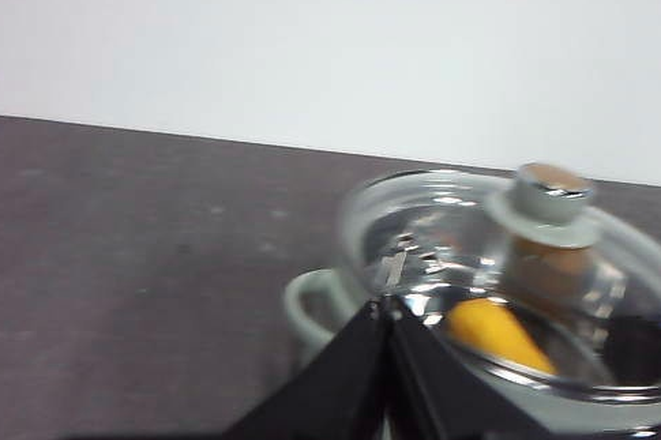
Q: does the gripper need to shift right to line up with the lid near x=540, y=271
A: Yes.
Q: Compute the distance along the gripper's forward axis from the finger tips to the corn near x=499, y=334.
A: About 22.8 centimeters.
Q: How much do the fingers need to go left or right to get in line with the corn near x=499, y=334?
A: 7.4 centimeters right, roughly.
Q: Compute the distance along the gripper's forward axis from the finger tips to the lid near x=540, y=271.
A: About 24.9 centimeters.
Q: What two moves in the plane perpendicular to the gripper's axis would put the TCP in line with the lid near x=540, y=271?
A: The gripper should go 10.3 centimeters right and 12.2 centimeters down.
